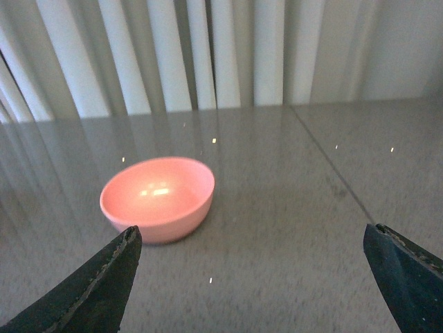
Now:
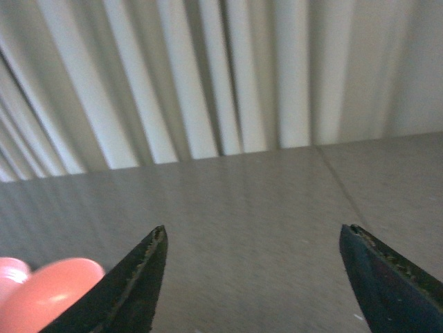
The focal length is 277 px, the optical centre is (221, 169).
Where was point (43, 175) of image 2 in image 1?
[6, 119]
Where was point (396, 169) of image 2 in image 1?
[363, 126]
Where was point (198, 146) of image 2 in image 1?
[172, 101]
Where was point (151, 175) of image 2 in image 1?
[123, 124]
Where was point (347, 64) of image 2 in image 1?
[323, 21]
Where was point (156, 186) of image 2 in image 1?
[126, 133]
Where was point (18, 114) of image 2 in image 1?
out of view
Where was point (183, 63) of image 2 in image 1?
[161, 4]
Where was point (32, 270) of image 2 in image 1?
out of view
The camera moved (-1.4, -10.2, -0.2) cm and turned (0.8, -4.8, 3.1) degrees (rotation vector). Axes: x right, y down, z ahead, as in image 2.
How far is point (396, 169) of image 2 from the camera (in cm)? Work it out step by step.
In image 1: (363, 126)
Lens distortion: small
Corrected for the turn = (363, 126) rotated by (-0.8, 4.8, -3.1) degrees = (391, 119)
Parallax in y = 119 - 169 = -50 px
Pixels from centre = 119 - 169 = -50 px
Depth = (focal length * move down - pixels from centre * move ahead) / parallax = (277 * (-10.2) - (-50) * (-0.2)) / (-50) = (-2825.4 - 10) / (-50) = -2835.4 / (-50) = 56.7 cm
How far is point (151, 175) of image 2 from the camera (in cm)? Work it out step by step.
In image 1: (123, 124)
Lens distortion: small
Corrected for the turn = (123, 124) rotated by (-0.8, 4.8, -3.1) degrees = (146, 134)
Parallax in y = 134 - 175 = -41 px
Pixels from centre = 134 - 169 = -35 px
Depth = (focal length * move down - pixels from centre * move ahead) / parallax = (277 * (-10.2) - (-35) * (-0.2)) / (-41) = (-2825.4 - 7) / (-41) = -2832.4 / (-41) = 69.1 cm
